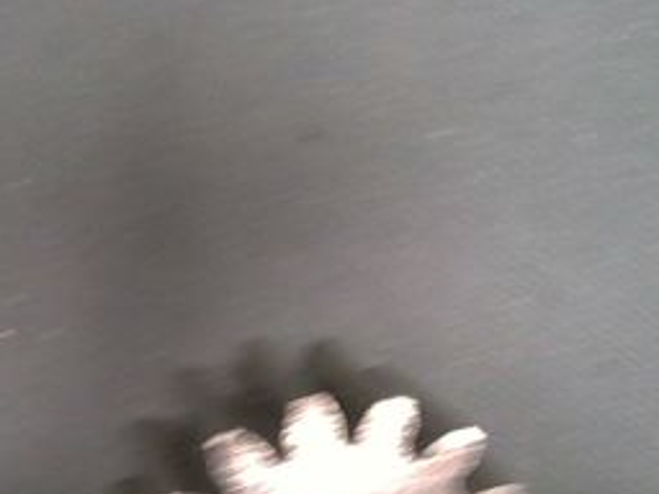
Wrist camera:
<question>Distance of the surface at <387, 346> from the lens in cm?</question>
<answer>roughly 12.1 centimetres</answer>
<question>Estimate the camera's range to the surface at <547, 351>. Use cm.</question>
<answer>roughly 12.7 centimetres</answer>
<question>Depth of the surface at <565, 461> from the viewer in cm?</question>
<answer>roughly 13.0 centimetres</answer>
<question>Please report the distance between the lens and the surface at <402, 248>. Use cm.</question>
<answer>roughly 12.0 centimetres</answer>
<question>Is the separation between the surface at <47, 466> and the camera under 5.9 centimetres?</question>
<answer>no</answer>
